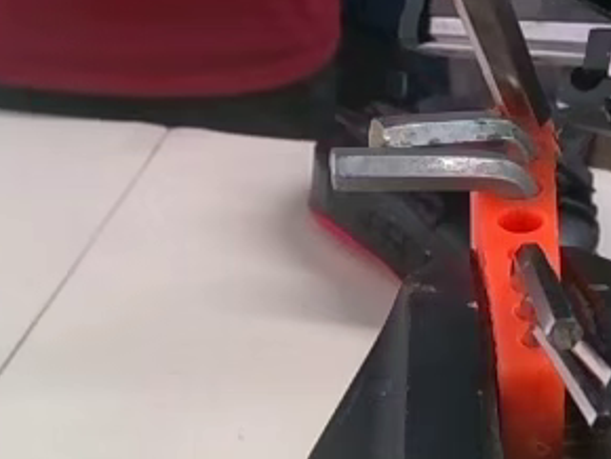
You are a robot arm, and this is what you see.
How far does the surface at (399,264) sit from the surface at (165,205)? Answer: about 17.9 cm
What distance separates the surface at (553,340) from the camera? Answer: about 6.9 cm
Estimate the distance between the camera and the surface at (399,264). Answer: about 47.4 cm
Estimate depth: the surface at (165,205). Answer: about 57.2 cm
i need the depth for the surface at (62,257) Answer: about 49.5 cm
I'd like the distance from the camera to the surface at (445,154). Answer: about 8.3 cm
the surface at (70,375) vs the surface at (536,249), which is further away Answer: the surface at (70,375)
